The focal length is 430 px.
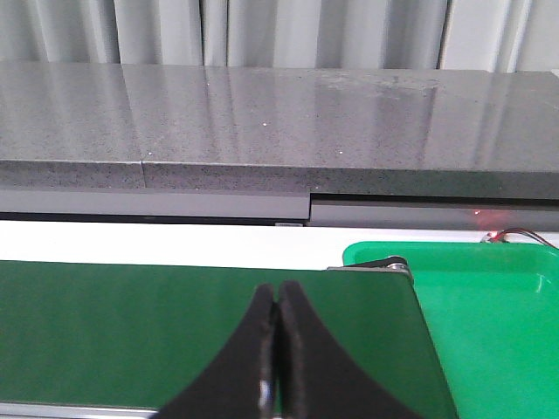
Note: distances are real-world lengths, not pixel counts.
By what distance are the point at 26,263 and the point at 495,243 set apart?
512 mm

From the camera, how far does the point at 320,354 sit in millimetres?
78

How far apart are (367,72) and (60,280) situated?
895 millimetres

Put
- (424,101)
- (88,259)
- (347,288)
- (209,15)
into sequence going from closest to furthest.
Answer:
(347,288) < (88,259) < (424,101) < (209,15)

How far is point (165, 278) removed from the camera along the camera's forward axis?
1.288 feet

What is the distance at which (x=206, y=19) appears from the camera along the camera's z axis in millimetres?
1078

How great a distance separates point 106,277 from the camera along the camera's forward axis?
394 millimetres

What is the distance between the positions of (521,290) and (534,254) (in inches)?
1.91

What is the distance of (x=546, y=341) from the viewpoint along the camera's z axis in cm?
42.3

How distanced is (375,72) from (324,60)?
0.452ft

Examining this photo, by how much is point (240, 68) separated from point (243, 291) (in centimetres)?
82.0

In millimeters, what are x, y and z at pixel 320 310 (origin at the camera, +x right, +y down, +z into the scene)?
(36, 92, 358)

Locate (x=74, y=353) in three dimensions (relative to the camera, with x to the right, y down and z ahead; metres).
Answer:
(-0.148, 0.113, 0.319)

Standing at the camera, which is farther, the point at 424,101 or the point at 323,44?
the point at 323,44

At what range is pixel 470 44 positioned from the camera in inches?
42.41

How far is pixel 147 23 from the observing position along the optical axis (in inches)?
43.76

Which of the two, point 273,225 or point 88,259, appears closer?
point 88,259

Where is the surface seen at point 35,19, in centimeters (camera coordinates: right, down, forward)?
(-61.5, -45.9, 110.6)

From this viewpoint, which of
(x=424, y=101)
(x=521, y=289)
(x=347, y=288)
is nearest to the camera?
(x=347, y=288)

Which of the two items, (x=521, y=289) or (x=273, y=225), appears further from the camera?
(x=273, y=225)

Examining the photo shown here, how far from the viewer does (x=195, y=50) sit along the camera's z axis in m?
1.103

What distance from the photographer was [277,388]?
0.093m

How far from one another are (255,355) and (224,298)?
0.993ft
